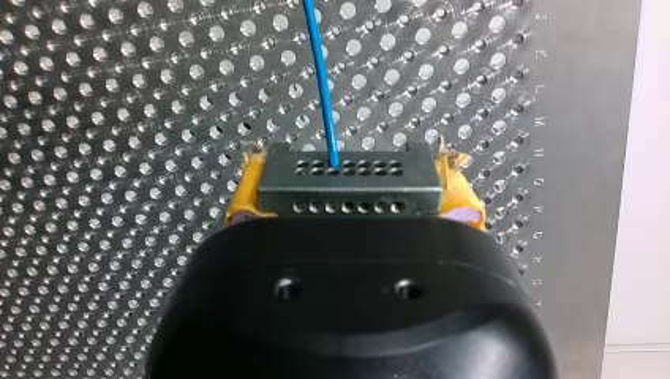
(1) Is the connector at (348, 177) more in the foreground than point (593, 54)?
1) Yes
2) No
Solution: 1)
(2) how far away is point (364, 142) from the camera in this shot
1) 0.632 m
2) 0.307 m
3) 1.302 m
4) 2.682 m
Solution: 2)
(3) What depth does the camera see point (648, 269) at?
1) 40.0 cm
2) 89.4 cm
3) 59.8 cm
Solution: 1)
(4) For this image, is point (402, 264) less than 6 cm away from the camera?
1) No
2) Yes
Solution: 1)
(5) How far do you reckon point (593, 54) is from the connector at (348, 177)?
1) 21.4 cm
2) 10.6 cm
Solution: 1)
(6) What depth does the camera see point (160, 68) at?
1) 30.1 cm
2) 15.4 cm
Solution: 1)
